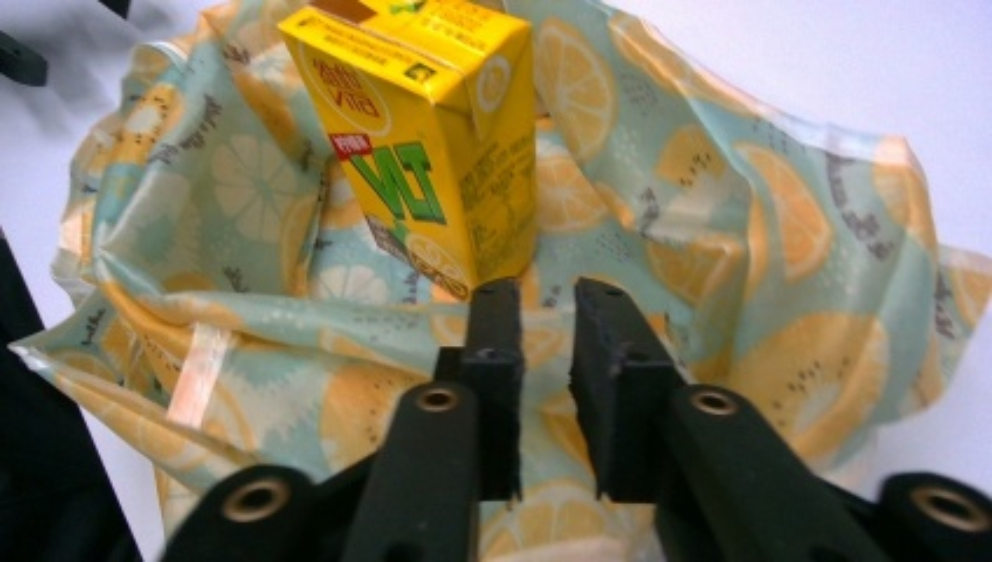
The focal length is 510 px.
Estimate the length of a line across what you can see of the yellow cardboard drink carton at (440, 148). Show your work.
Actual size ≈ 7.1 cm
Edge pixels: (336, 151), (535, 146)
Apparent size = √((535 − 336)² + (151 − 146)²) = 199 px
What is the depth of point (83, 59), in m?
0.337
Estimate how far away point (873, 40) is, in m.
0.281
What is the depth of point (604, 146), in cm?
18.1
